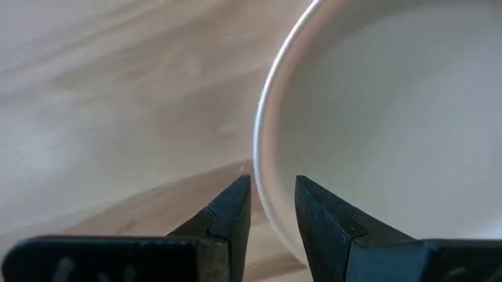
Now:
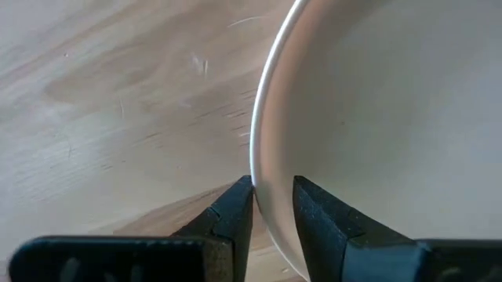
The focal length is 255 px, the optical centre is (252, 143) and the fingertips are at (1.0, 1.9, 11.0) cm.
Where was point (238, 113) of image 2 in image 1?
[231, 109]
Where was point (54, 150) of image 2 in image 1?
[51, 134]
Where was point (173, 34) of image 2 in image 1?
[174, 40]
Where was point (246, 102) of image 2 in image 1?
[240, 99]
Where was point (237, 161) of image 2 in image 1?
[228, 149]
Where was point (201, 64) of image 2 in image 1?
[197, 66]
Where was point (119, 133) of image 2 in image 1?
[116, 122]
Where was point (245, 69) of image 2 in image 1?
[238, 72]
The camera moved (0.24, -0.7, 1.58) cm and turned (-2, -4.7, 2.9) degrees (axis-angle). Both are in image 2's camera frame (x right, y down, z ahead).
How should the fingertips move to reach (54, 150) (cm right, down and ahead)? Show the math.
Same point in image 1: (51, 134)
Lens distortion: small
Without the rotation = (51, 134) rotated by (2, 4.7, -2.9) degrees = (82, 135)
Parallax in x = 82 - 54 = 28 px
Pixels from centre = 82 - 252 = -170 px
Depth = (focal length * move right - pixels from centre * move ahead) / parallax = (255 * 0.24 - (-170) * 1.58) / 28 = (61.2 - (-268.6)) / 28 = 329.8 / 28 = 11.8 cm
Right of the camera: about -9.3 cm
Down from the camera: about 0.4 cm
Offset = (right, down, depth) - fingertips = (-9.3, 0.4, 11.8) - (1.0, 1.9, 11.0) = (-10.3, -1.5, 0.8) cm
Between the fingers? no
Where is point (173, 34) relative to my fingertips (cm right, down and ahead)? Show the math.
Same point in image 1: (174, 40)
Lens distortion: small
Without the rotation = (174, 40) rotated by (2, 4.7, -2.9) degrees = (190, 35)
Parallax in x = 190 - 173 = 17 px
Pixels from centre = 190 - 252 = -62 px
Depth = (focal length * move right - pixels from centre * move ahead) / parallax = (255 * 0.24 - (-62) * 1.58) / 17 = (61.2 - (-97.96)) / 17 = 159.16 / 17 = 9.4 cm
Right of the camera = (x - centre x) * depth / focal length = (173 - 252) * 9.4 / 255 = -2.9 cm
Down from the camera = (y - centre y) * depth / focal length = (34 - 143) * 9.4 / 255 = -4.0 cm
Offset = (right, down, depth) - fingertips = (-2.9, -4.0, 9.4) - (1.0, 1.9, 11.0) = (-3.9, -5.9, -1.6) cm
Between the fingers? no
